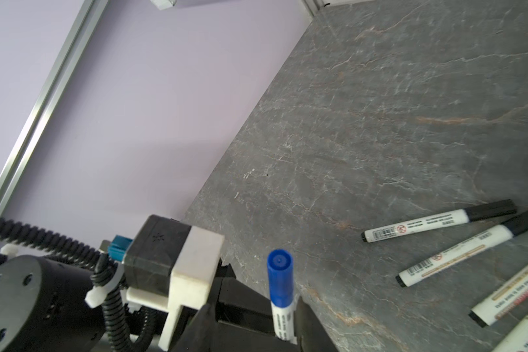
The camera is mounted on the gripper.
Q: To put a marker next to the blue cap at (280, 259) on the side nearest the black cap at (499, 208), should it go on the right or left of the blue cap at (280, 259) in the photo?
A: right
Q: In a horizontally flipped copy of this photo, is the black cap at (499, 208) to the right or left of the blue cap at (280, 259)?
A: left
